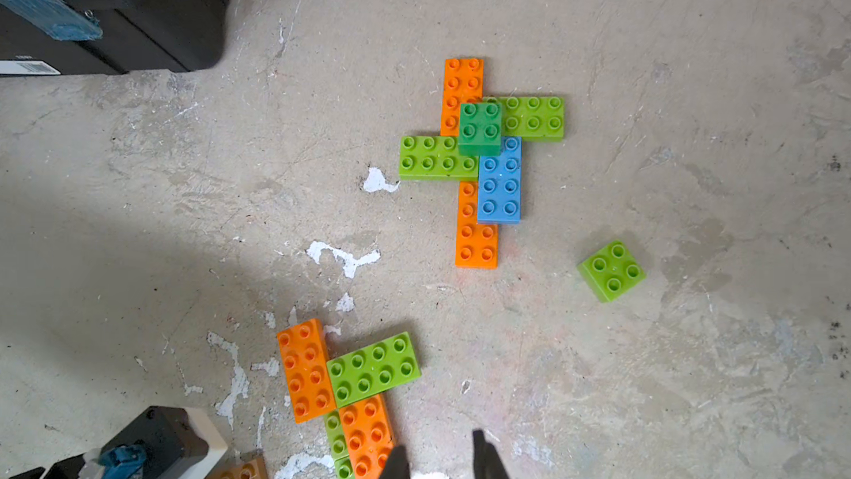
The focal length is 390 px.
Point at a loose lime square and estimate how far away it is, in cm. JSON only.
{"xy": [611, 270], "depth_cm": 27.6}
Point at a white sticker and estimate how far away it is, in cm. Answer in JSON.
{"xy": [2, 65], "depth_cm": 36.5}
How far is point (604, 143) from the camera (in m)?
0.315
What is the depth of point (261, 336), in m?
0.313
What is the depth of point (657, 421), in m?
0.272
